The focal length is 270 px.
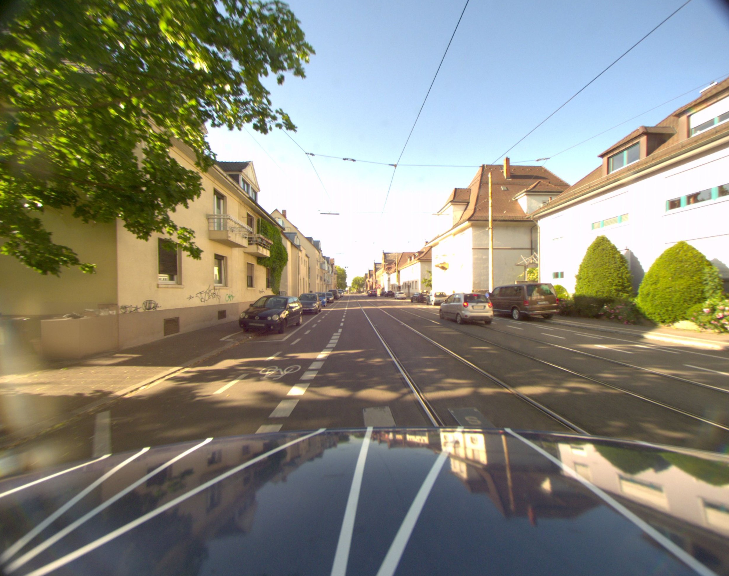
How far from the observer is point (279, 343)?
30.5ft

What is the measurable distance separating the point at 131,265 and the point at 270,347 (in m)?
4.53

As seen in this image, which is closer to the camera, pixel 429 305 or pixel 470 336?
pixel 470 336

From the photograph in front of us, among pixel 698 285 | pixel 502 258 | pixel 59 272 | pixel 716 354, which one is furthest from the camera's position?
pixel 502 258

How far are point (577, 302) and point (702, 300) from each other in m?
4.65

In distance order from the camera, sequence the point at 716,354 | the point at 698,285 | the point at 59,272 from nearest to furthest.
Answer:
the point at 59,272 < the point at 716,354 < the point at 698,285

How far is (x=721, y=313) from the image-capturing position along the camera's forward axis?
27.5 feet

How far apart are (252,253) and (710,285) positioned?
19968mm

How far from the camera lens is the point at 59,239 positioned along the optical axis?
23.6 feet

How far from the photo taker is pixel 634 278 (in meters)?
13.0

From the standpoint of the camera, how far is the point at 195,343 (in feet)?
29.4

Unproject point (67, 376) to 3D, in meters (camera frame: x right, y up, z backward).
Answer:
(-6.18, -1.84, -5.70)

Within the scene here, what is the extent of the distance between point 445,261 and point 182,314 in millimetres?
30082

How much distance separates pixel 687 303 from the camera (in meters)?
9.39

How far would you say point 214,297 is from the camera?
488 inches

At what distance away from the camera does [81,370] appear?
610 cm

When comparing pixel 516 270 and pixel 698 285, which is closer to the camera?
pixel 698 285

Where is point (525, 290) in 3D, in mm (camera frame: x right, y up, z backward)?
(8154, -112, -13311)

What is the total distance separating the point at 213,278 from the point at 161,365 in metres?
6.33

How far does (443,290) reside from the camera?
3464 centimetres

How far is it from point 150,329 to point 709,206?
68.2 ft

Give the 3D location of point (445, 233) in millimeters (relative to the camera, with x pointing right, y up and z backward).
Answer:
(9865, 6533, -32206)
